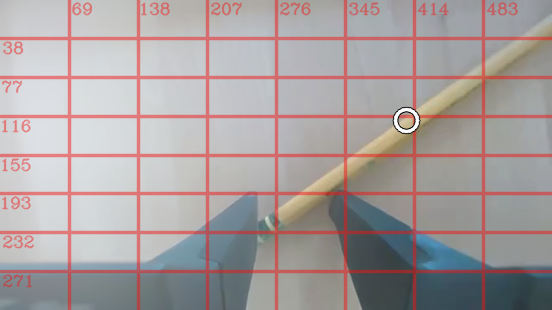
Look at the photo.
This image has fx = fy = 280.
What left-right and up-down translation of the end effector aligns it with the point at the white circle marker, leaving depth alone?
Jog 3.1 centimetres right and 3.4 centimetres up.
